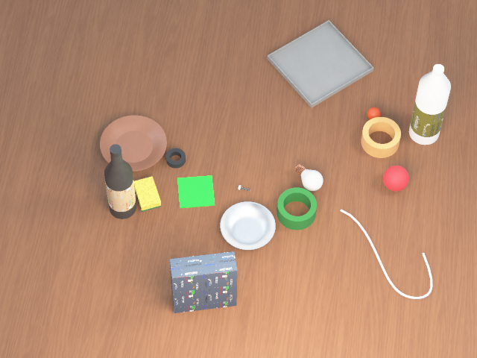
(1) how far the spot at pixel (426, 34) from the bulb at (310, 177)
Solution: 67 cm
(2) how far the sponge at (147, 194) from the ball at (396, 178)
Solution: 69 cm
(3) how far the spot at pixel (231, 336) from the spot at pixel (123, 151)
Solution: 66 cm
